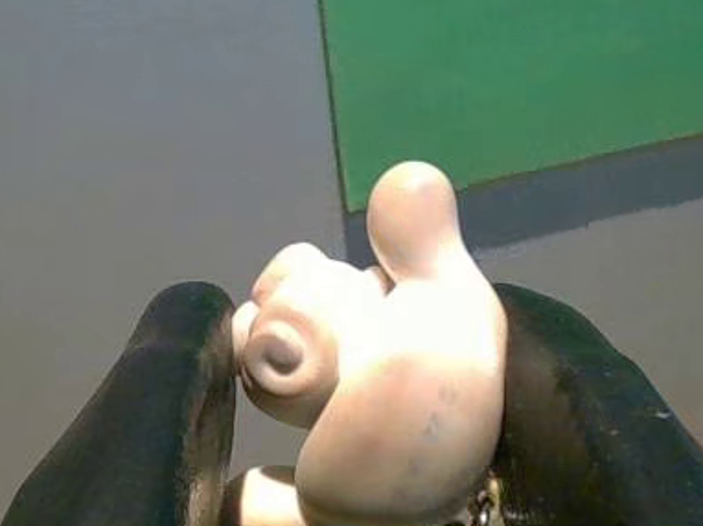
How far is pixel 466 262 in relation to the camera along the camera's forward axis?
0.308ft

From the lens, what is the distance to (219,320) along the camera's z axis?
91mm

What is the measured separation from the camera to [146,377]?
74 mm

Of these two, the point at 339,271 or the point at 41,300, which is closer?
the point at 339,271

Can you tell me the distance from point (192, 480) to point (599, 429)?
1.42 inches

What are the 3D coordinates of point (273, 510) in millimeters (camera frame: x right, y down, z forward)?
(-9, 29, 89)

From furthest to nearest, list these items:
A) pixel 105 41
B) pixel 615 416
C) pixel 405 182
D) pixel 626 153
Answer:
pixel 626 153 > pixel 105 41 > pixel 405 182 > pixel 615 416

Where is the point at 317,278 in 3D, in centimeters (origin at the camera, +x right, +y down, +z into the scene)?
(-0.4, 0.2, 9.2)

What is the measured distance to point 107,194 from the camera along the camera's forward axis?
39.1 centimetres

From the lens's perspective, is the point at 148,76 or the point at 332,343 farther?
the point at 148,76

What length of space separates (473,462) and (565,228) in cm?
42.9

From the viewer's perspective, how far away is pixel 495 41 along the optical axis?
40.1 centimetres

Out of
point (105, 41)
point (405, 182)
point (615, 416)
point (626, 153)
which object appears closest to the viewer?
point (615, 416)

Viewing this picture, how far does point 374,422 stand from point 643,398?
0.03m

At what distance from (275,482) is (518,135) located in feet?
1.22

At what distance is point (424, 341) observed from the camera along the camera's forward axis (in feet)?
0.27

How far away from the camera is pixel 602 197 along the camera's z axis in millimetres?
489

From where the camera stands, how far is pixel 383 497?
80 mm

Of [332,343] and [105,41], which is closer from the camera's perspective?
[332,343]

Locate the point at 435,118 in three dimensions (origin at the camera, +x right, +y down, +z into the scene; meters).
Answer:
(0.045, -0.078, 0.413)

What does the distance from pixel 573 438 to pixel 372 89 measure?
0.34m

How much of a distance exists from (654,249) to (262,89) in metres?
0.30

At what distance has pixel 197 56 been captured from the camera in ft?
1.22
